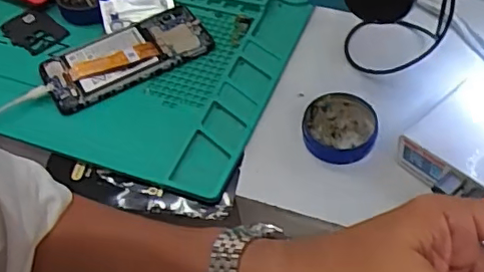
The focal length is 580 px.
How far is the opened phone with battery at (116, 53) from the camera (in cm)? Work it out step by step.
Opposite edges: (49, 92), (202, 23)
Real span ≈ 16.4 cm
Span in pixels = √((202 - 49)² + (92 - 23)²) = 168 px
Distance from the camera = focal length × real span / span in pixels = 580 × 16.4 / 168 = 56.6 cm
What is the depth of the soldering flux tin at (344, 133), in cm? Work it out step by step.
Opposite edges: (301, 128), (378, 128)
Real span ≈ 6.5 cm
Span in pixels = 378 - 301 = 77 px
Distance from the camera = focal length × real span / span in pixels = 580 × 6.5 / 77 = 49.0 cm
